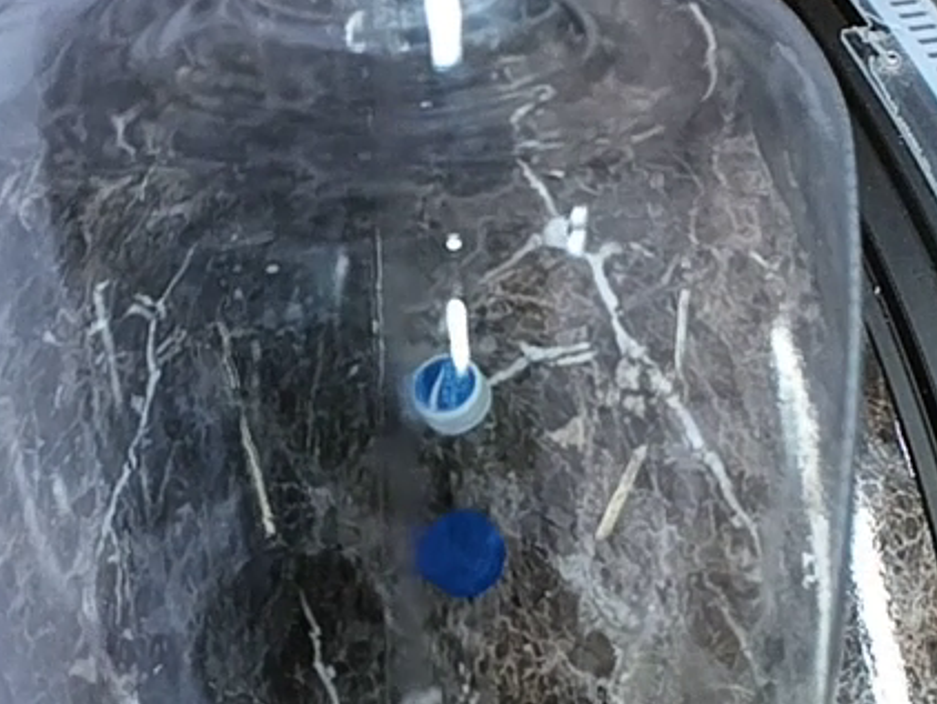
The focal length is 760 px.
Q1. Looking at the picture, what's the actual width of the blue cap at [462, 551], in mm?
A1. 32 millimetres

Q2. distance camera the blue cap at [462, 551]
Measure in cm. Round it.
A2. 28 centimetres

